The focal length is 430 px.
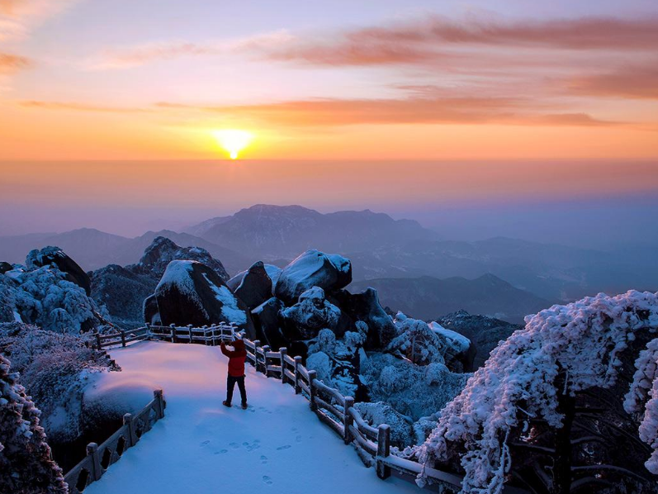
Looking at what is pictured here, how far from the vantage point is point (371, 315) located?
1139 inches

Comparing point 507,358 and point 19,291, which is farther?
point 19,291

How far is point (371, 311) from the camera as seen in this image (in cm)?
2919

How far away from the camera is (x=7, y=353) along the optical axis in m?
13.0

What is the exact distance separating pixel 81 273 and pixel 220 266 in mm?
22896

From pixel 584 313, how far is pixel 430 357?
23.5 m

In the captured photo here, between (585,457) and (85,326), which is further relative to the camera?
(85,326)

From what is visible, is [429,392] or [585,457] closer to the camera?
[585,457]

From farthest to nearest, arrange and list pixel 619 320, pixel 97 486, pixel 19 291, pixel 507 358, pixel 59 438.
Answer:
pixel 19 291
pixel 59 438
pixel 97 486
pixel 507 358
pixel 619 320

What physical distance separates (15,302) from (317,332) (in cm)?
1685

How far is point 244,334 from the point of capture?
19.9m

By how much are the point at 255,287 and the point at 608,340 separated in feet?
81.5

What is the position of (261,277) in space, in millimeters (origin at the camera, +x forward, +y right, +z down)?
(29291, -4592, 2065)

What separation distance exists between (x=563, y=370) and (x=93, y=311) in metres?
29.5

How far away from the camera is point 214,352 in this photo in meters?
17.4

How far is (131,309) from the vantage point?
5242cm

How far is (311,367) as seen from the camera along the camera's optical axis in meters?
22.6

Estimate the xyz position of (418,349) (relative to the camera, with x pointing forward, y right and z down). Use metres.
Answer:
(27.46, 5.73, 6.62)

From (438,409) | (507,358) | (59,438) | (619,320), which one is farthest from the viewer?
(438,409)

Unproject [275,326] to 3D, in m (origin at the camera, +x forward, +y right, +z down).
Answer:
(25.32, -3.15, 4.70)

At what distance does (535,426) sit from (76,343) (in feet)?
48.5

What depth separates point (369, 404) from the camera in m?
17.3

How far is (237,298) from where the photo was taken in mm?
24553
